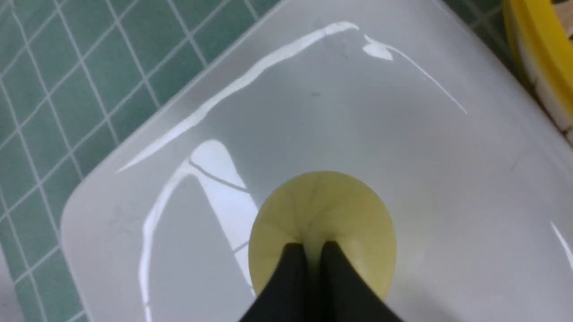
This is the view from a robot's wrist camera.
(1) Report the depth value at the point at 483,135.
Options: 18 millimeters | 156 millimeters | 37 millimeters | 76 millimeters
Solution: 156 millimeters
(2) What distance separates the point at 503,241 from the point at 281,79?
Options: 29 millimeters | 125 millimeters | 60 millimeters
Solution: 125 millimeters
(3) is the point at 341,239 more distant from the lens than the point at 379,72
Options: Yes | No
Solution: No
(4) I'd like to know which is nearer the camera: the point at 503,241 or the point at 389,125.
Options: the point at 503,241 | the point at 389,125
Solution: the point at 503,241
